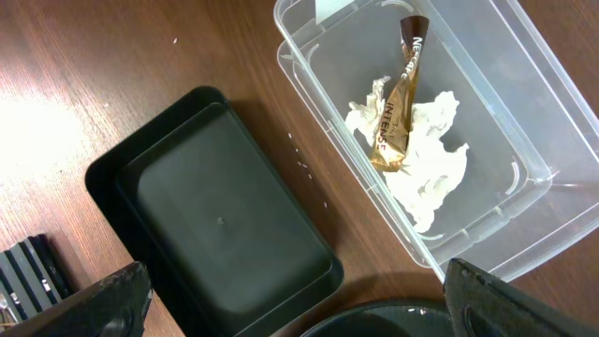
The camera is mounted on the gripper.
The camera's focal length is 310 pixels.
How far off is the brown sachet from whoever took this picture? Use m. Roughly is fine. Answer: approximately 0.33 m
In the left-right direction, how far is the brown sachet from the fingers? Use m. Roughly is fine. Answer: 0.10 m to the right
